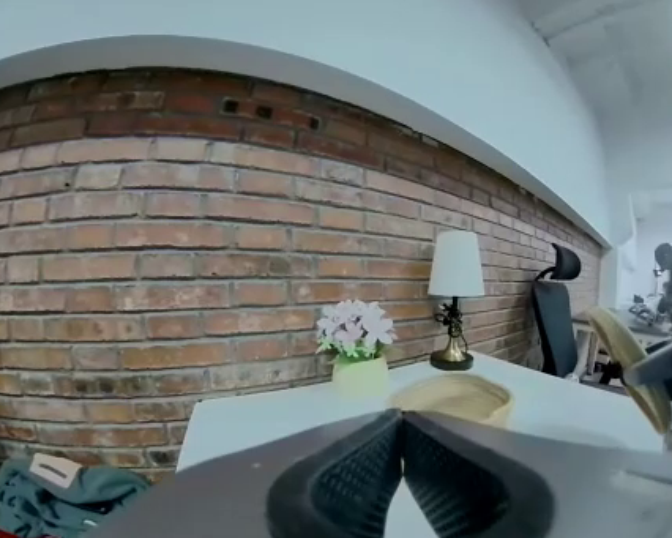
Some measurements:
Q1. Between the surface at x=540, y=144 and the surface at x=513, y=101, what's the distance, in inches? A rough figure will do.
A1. 9

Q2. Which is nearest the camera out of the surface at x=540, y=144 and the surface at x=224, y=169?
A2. surface at x=224, y=169

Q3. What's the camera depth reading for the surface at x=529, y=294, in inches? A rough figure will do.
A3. 36

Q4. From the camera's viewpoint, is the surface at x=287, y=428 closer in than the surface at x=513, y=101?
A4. yes

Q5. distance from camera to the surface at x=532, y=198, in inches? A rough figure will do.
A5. 37

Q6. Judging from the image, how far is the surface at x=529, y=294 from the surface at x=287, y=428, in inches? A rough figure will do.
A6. 46

